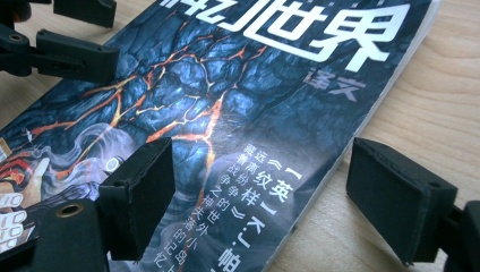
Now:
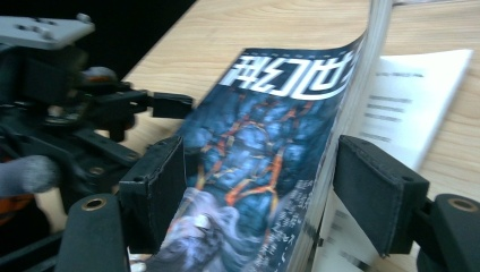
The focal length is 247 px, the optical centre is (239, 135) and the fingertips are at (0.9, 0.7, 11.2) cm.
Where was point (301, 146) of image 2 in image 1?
[249, 99]
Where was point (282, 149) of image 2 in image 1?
[223, 93]
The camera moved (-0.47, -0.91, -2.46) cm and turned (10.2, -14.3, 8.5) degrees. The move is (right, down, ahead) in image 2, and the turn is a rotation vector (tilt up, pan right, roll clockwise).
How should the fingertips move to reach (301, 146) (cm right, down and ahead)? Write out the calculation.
Match in image 1: (249, 99)
Lens distortion: small
Without the rotation = (249, 99) rotated by (-10.2, 14.3, -8.5) degrees = (310, 137)
Shift in x = 310 - 301 = 9 px, too small to triangulate
Depth: about 15.1 cm
Right of the camera = (x - centre x) * depth / focal length = (301 - 239) * 15.1 / 247 = 3.8 cm
Down from the camera = (y - centre y) * depth / focal length = (146 - 135) * 15.1 / 247 = 0.7 cm
Offset = (right, down, depth) - fingertips = (3.8, 0.7, 15.1) - (0.9, 0.7, 11.2) = (2.9, 0.0, 3.9) cm
Between the fingers? no
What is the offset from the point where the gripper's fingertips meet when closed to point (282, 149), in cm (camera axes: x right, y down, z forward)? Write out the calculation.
Match in image 1: (223, 93)
Lens distortion: small
Without the rotation = (223, 93) rotated by (-10.2, 14.3, -8.5) degrees = (282, 135)
Shift in y = 135 - 149 = -14 px
Pixels from centre = 135 - 135 = 0 px
Depth = (focal length * move down - pixels from centre * move ahead) / shift = (247 * (-0.91) - 0 * (-2.46)) / (-14) = (-224.77 - 0) / (-14) = -224.77 / (-14) = 16.1 cm
Right of the camera = (x - centre x) * depth / focal length = (282 - 239) * 16.1 / 247 = 2.8 cm
Down from the camera = (y - centre y) * depth / focal length = (149 - 135) * 16.1 / 247 = 0.9 cm
Offset = (right, down, depth) - fingertips = (2.8, 0.9, 16.1) - (0.9, 0.7, 11.2) = (1.9, 0.2, 4.9) cm
Between the fingers? no
